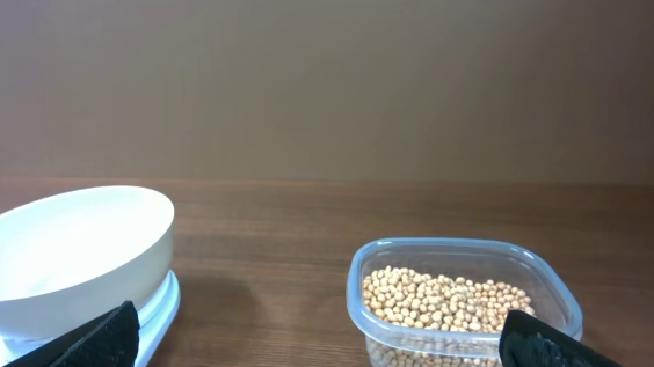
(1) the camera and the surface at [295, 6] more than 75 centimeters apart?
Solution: Nope.
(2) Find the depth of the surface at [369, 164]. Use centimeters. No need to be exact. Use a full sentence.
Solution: The surface at [369, 164] has a depth from the camera of 63 centimeters.
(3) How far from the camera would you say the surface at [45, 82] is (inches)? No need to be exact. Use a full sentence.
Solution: The camera sees the surface at [45, 82] at a depth of 24 inches.
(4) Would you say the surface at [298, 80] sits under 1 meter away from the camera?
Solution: Yep.
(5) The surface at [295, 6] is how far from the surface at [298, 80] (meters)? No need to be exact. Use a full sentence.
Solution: The surface at [298, 80] and the surface at [295, 6] are 0.10 meters apart.
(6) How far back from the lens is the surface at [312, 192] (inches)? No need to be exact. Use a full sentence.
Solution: In camera coordinates, the surface at [312, 192] has a depth of 24 inches.
